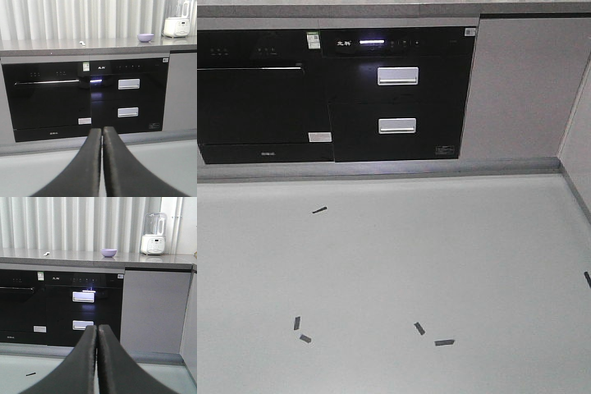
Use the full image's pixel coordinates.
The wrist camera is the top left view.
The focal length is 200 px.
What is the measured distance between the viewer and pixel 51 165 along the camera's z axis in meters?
1.502

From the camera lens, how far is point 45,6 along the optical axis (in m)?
1.807

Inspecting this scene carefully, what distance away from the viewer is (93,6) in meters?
1.879

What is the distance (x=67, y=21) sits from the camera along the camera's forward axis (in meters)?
1.915

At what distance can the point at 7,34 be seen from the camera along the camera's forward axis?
1.875 metres

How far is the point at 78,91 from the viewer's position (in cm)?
147.5

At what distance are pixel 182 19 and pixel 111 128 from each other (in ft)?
6.387

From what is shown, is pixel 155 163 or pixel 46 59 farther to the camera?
pixel 155 163

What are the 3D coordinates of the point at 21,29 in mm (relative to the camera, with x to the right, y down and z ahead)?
(-718, -644, 1882)

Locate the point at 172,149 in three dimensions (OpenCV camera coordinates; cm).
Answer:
(59.1, 41.0, 164.3)

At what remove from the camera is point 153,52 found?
143.1cm

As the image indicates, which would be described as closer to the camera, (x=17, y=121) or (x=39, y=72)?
(x=39, y=72)

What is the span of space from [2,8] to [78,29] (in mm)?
688

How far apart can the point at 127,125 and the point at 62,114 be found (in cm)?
52.7

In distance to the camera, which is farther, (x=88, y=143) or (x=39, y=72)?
(x=39, y=72)

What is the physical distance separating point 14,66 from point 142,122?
1.041 m

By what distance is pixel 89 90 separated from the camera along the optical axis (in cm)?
148.7
